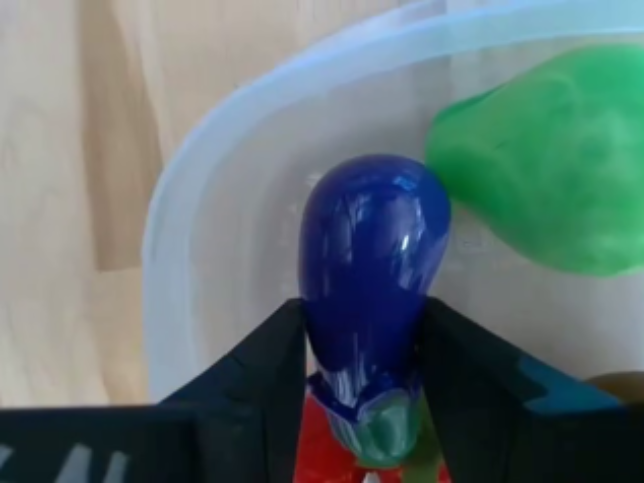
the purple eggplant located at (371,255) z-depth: 9 centimeters.
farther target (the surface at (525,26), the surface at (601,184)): The surface at (525,26).
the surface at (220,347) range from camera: 15 centimeters.
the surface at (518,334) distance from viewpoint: 14 centimeters.
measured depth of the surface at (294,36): 13 centimeters.
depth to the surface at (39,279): 15 centimeters.
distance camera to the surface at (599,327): 13 centimeters.
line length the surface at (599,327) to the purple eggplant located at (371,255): 9 centimeters.
